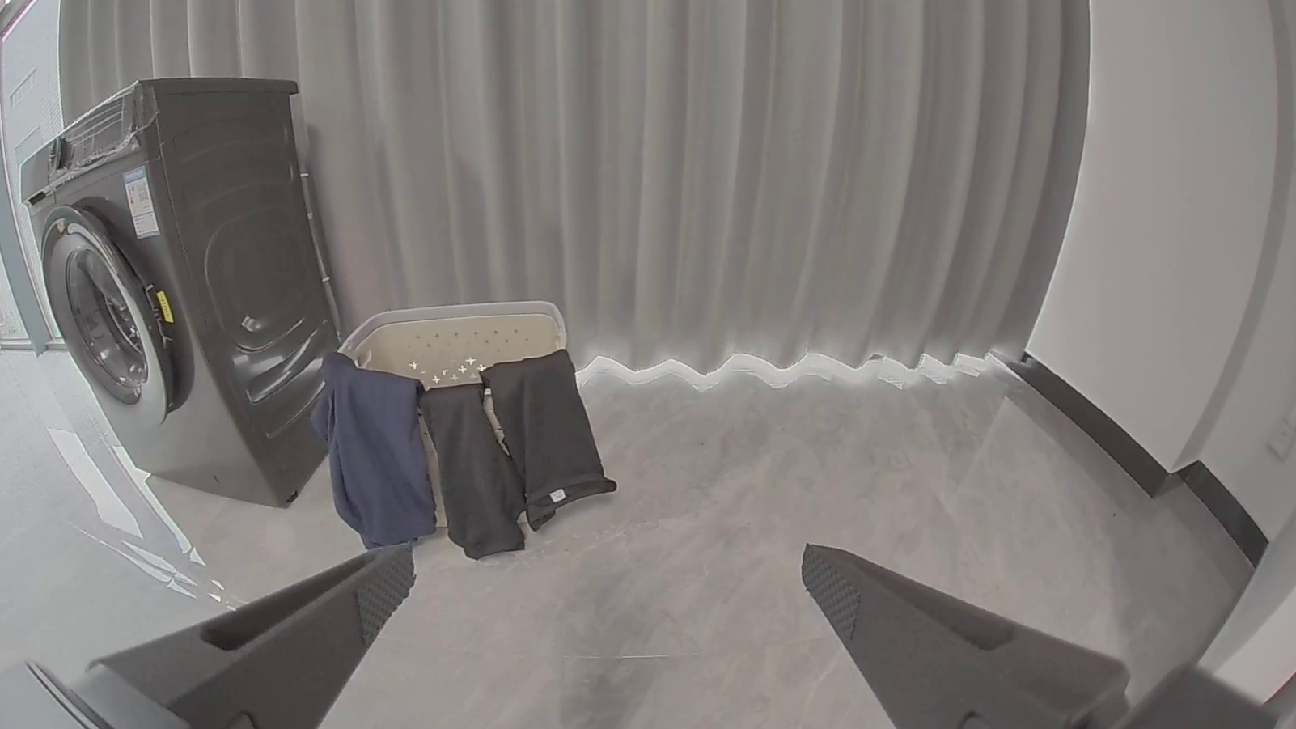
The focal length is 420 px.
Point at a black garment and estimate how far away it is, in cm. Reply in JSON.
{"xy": [540, 405], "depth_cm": 59.5}
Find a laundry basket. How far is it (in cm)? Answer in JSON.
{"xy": [447, 345], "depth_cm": 82.6}
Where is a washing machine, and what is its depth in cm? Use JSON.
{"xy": [226, 246], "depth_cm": 59.5}
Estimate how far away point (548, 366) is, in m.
0.598
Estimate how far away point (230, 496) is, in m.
0.723
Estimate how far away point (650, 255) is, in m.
1.043
